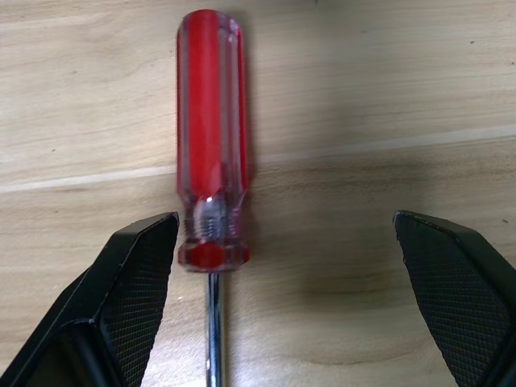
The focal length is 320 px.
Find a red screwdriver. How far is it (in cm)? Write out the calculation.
Pixel: (208, 154)
Endpoints: (182, 198), (243, 197)
Span in pixels = √((243 − 182)² + (198 − 197)²) = 61 px
Real span ≈ 2.1 cm
Distance = focal length × real span ÷ span in pixels = 320 × 2.1 ÷ 61 = 11.0 cm
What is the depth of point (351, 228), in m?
0.114
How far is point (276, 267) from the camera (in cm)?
11.3
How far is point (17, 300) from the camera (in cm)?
11.6
